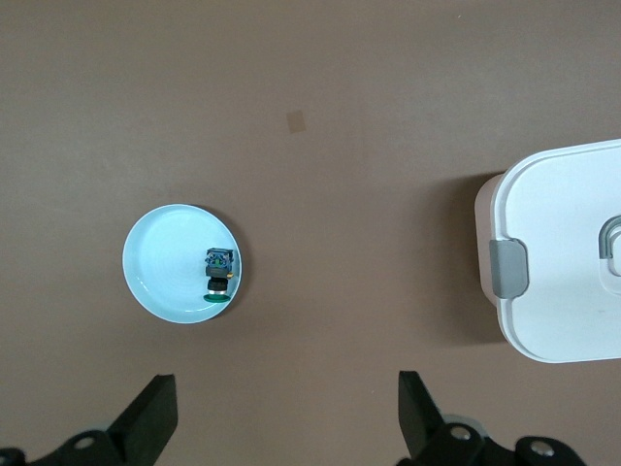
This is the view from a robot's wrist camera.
Checking: how far is point 106,421 from my camera right now? Answer in a sentence.
The camera is separated from point 106,421 by 63.4 cm.
camera to point 311,407 distance pls
Answer in a sentence.
From where the picture was taken, point 311,407 is about 60.6 cm away.
Estimate the distance from the camera to point 367,271. Answer in a sentence.
Seen from the camera, point 367,271 lies at a depth of 57.0 cm.
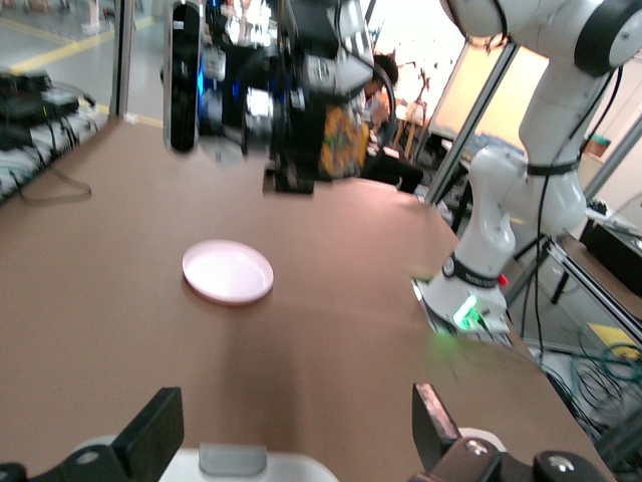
Checking: how far is point 138,267 from my camera right now? Answer in a sentence.
The camera is separated from point 138,267 by 77.3 cm.
camera to point 144,129 distance pls
Answer in a sentence.
From where the picture was taken, point 144,129 is about 134.9 cm away.
Estimate the distance from the camera to point 344,139. Answer in a sentence.
Seen from the camera, point 344,139 lies at a depth of 32.3 cm.
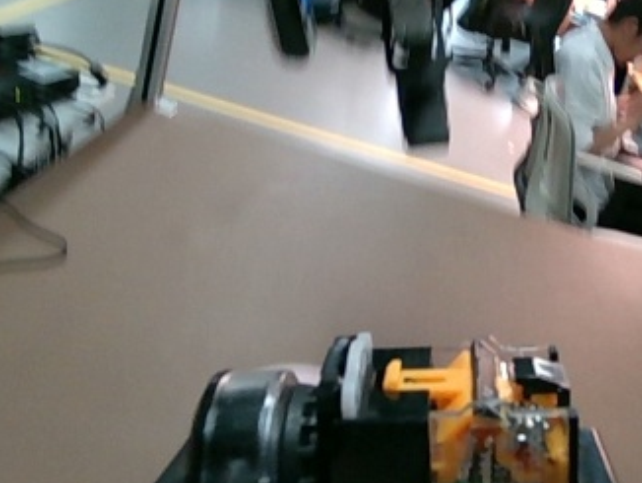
Checking: how far is point 337,180 from my camera right now? Answer in a sentence.
The camera is separated from point 337,180 by 140.5 cm.
camera to point 361,458 distance pls
Answer in a sentence.
From where the picture was taken, point 361,458 is about 12.8 cm away.
Estimate the distance from the camera to point 471,405. Answer in a sentence.
Seen from the camera, point 471,405 lies at a depth of 12.7 cm.
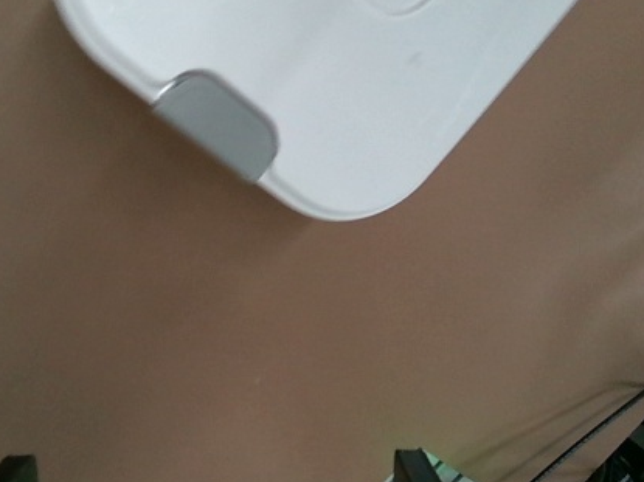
Checking: how far is point 339,462 from my camera right now? Answer in a sentence.
The camera is separated from point 339,462 by 62.3 cm.
camera to point 137,84 distance pls
Answer in a sentence.
From where the picture was taken, point 137,84 is about 28.2 cm away.
Estimate the distance from the camera to point 399,259. Answer in a sentence.
Seen from the camera, point 399,259 lies at a depth of 55.8 cm.
